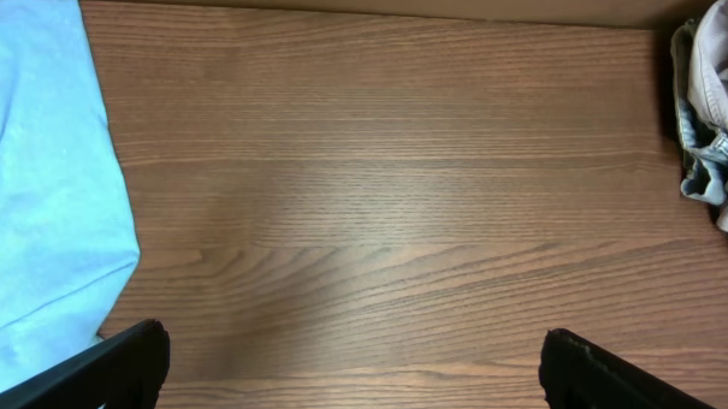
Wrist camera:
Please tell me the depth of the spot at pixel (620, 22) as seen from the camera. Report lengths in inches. about 18.3 inches
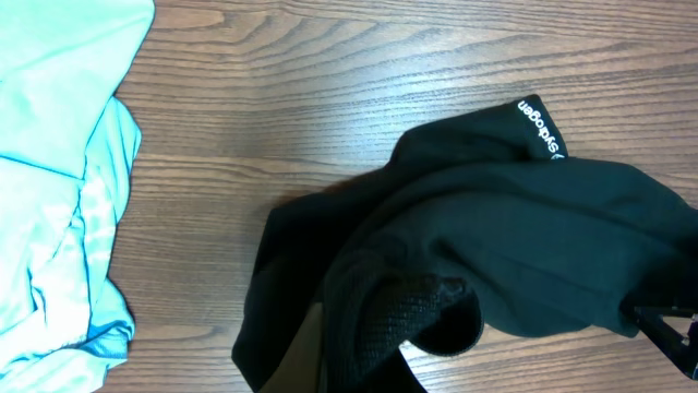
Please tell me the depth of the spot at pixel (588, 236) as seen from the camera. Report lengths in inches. about 12.8 inches
